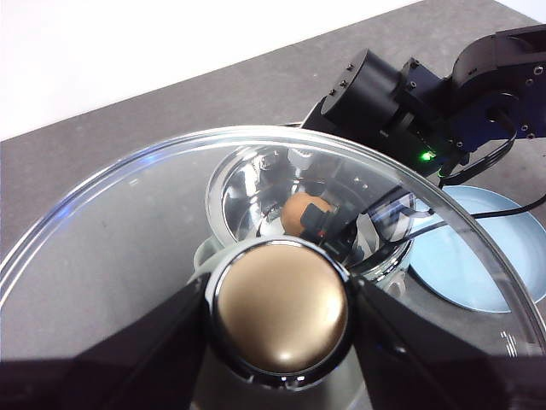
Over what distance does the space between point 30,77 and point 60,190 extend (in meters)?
0.21

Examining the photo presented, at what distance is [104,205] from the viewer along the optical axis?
7.40 inches

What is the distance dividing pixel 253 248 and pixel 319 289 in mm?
23

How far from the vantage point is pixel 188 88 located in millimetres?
825

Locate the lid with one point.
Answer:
(103, 248)

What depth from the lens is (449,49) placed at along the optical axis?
87.9cm

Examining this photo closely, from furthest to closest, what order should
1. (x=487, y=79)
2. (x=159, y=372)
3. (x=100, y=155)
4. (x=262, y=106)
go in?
(x=262, y=106) > (x=100, y=155) > (x=487, y=79) > (x=159, y=372)

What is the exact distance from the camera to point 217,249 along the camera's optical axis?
0.22 meters

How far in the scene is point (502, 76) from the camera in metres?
0.25

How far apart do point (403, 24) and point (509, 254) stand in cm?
66.7

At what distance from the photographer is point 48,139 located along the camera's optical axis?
73.1cm

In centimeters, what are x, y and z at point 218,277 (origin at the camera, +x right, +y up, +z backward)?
(-1.7, -2.1, -11.2)

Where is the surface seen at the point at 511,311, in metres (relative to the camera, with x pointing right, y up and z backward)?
(0.098, -0.044, -0.164)

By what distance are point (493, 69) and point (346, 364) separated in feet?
0.72

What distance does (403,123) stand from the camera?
0.28 m

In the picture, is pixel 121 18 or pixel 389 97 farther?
pixel 121 18

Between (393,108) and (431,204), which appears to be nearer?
(431,204)

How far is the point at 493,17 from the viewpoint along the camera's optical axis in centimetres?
96.9
